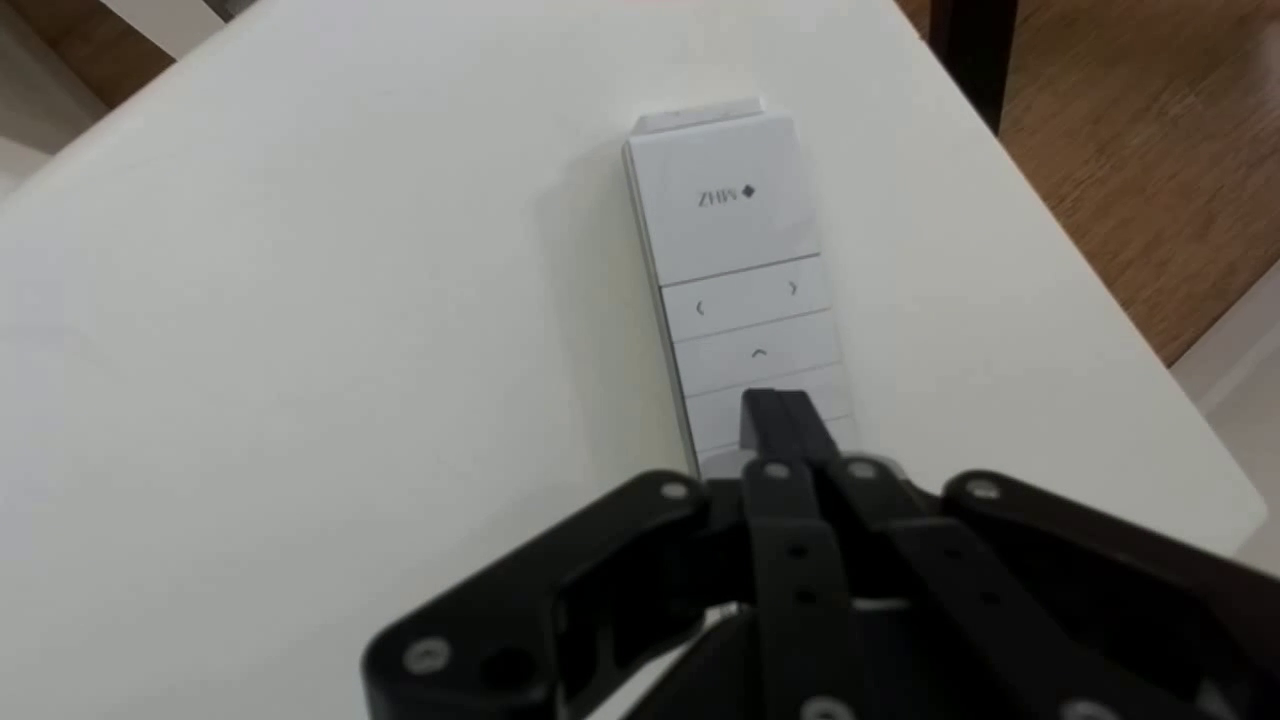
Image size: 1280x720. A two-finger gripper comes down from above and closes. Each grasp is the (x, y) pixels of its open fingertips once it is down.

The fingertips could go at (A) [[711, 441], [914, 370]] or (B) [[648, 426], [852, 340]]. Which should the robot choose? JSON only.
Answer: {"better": "B", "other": "finger_hits_object"}

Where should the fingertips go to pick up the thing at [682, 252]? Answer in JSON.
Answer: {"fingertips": [[606, 310], [846, 260]]}

